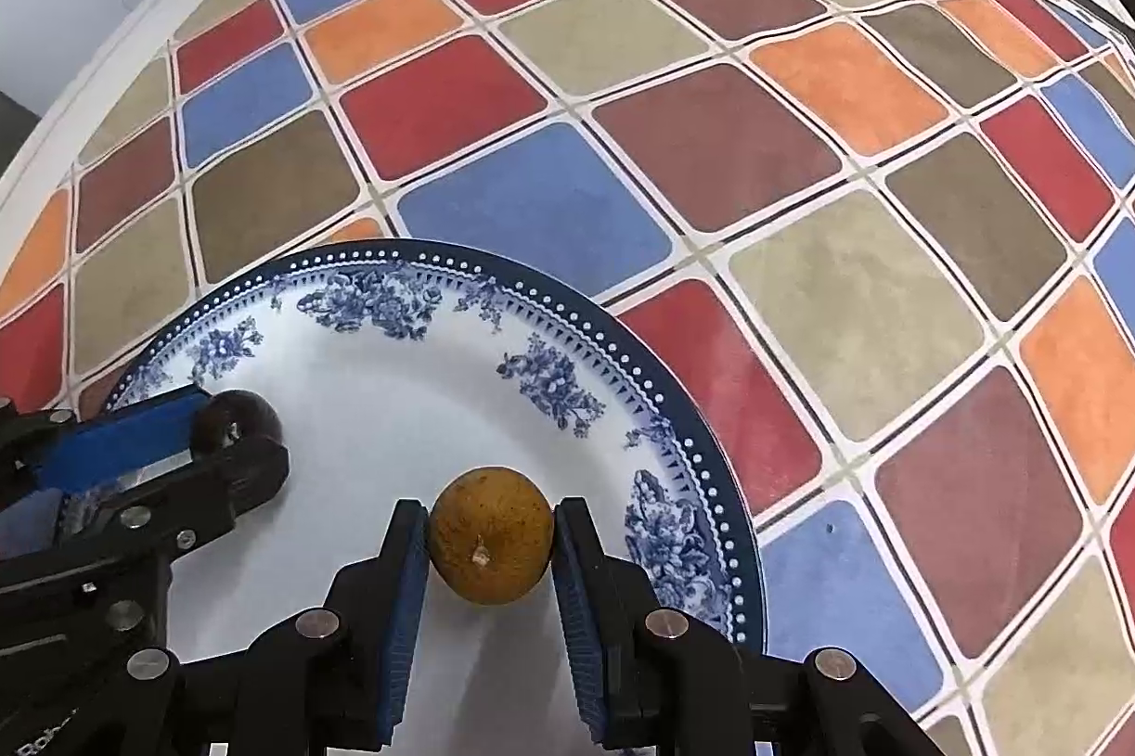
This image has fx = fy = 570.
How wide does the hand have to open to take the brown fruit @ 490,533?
2.5 centimetres.
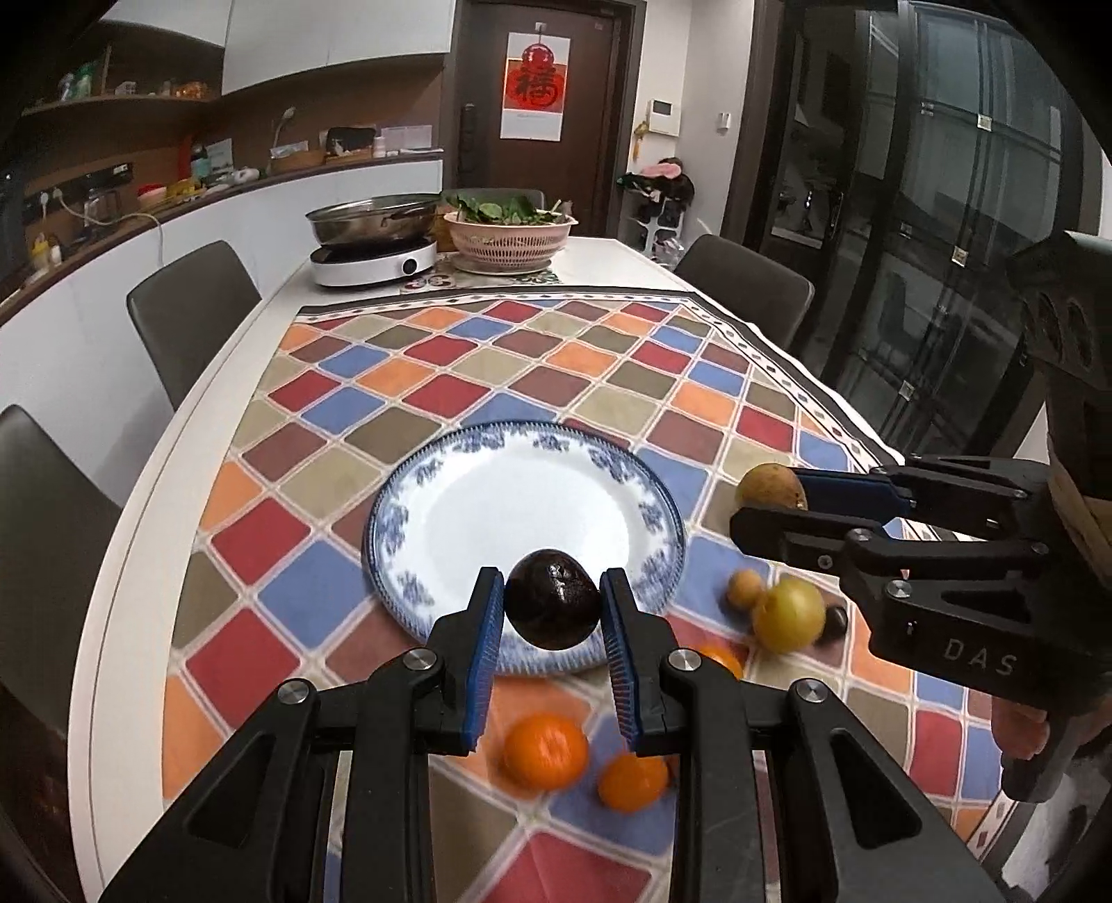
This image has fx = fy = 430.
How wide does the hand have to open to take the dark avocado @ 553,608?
2.6 centimetres.
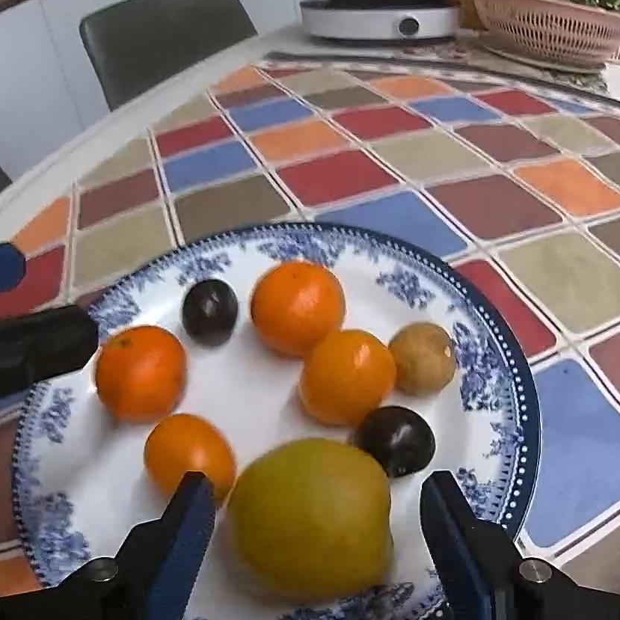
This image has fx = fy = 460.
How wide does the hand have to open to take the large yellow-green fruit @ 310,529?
4.4 centimetres.
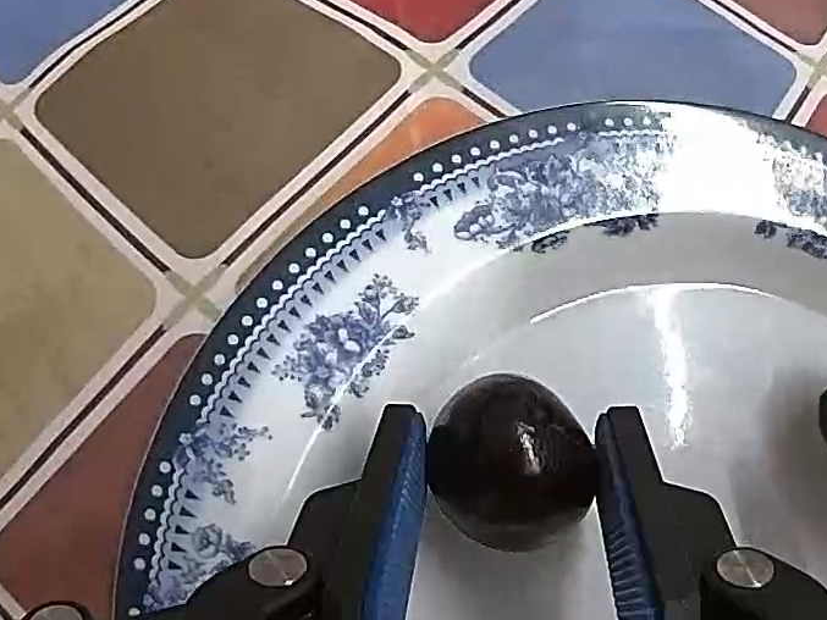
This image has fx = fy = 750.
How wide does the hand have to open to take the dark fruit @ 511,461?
2.6 centimetres.
